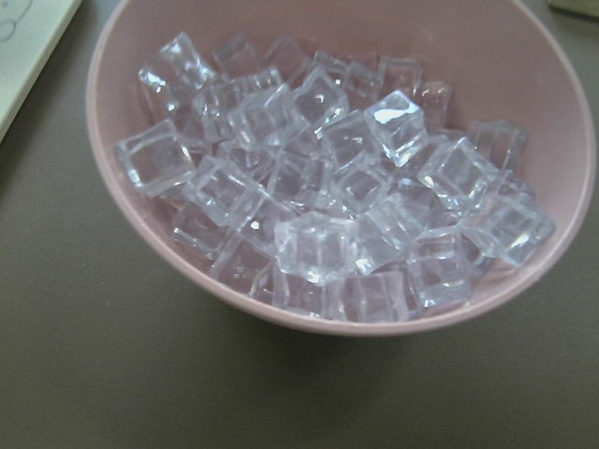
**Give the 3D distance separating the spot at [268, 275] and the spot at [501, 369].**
Roughly 14.2 centimetres.

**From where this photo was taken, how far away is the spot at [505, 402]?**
Roughly 22.7 centimetres.

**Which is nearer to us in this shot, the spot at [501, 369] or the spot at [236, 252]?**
The spot at [236, 252].

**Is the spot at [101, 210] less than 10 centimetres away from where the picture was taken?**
No.

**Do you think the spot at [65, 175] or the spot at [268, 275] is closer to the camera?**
The spot at [268, 275].

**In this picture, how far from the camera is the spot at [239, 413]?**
Roughly 21.0 centimetres.

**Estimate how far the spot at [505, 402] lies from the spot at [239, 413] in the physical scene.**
Roughly 13.8 centimetres.

